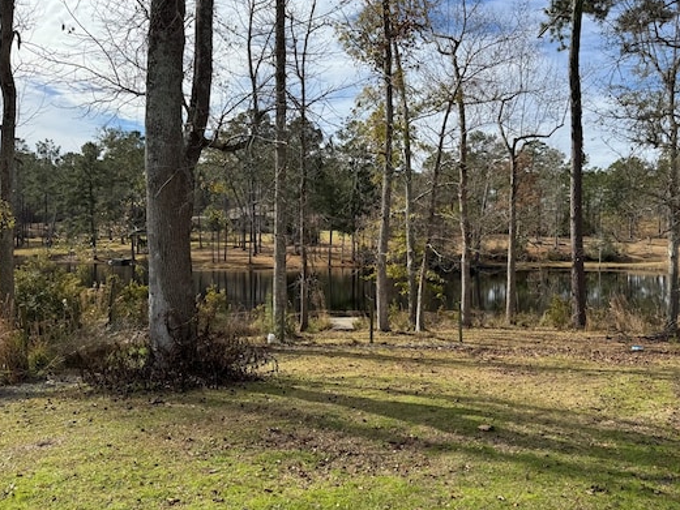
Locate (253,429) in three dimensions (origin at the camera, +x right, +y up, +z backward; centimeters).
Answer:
(-71, -146, -462)

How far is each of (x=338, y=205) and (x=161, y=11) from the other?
113ft

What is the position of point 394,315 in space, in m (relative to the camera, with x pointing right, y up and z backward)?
(1.67, -1.81, -16.52)

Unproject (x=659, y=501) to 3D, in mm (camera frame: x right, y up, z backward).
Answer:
(1915, -1477, -3195)

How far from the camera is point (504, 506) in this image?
3140 millimetres

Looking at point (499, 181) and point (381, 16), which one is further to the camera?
point (499, 181)

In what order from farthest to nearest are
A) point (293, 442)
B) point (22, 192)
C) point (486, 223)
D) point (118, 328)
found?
point (22, 192) > point (486, 223) > point (118, 328) > point (293, 442)

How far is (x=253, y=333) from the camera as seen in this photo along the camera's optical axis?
11.6 m

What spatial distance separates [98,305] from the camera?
1177 cm

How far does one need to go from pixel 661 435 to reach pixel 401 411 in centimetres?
220

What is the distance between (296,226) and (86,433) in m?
12.0

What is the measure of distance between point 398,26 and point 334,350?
274 inches

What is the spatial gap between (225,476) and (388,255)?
30.1 feet

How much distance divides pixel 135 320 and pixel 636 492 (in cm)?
879

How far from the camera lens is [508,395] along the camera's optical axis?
5.80m

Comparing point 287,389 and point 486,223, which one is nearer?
point 287,389

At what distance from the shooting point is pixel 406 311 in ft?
58.3

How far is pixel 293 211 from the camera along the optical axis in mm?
17740

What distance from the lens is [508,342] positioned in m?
10.7

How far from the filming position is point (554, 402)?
5489 mm

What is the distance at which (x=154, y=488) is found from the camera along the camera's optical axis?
3458 millimetres

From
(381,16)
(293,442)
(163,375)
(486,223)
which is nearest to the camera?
(293,442)
